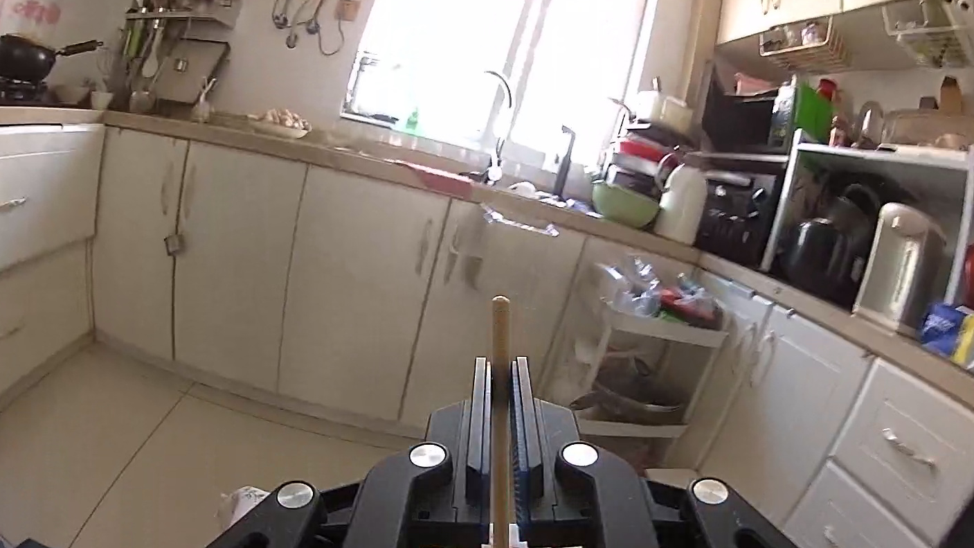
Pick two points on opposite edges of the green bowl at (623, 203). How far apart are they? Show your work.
True size: about 20.4 cm
Opposite edges: (591, 194), (655, 217)
Apparent size = sqrt((655 - 591)^2 + (217 - 194)^2) = 68 px
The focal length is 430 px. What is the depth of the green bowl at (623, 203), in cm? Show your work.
Distance = focal length * true size / apparent size = 430 * 20.4 / 68 = 129.0 cm
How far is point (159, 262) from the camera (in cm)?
94.1
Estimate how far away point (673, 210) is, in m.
1.211
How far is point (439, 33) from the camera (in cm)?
147.4
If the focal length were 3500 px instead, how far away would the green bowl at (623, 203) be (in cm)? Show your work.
Distance = focal length * true size / apparent size = 3500 * 20.4 / 68 = 1050.0 cm
